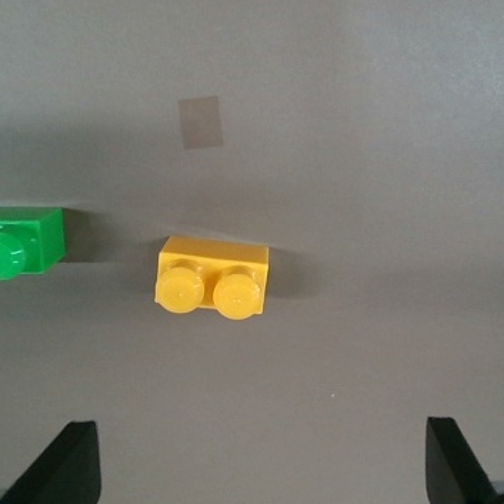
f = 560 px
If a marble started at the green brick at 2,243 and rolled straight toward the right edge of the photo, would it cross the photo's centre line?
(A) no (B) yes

B

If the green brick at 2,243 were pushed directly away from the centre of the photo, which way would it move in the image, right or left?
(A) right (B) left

B

